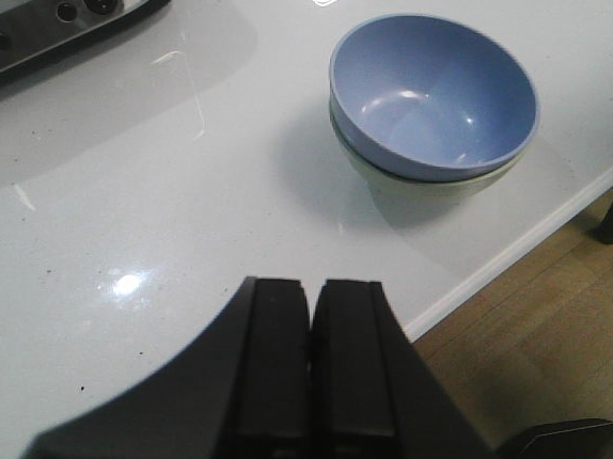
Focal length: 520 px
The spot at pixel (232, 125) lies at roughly 41.6 centimetres from the camera.
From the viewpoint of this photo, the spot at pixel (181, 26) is 48.1 centimetres away.
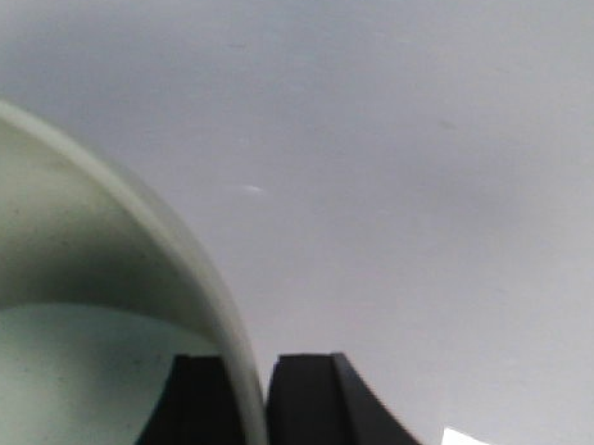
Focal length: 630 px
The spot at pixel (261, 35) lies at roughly 22.3 centimetres from the camera.
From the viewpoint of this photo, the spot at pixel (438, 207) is 21.5 centimetres away.
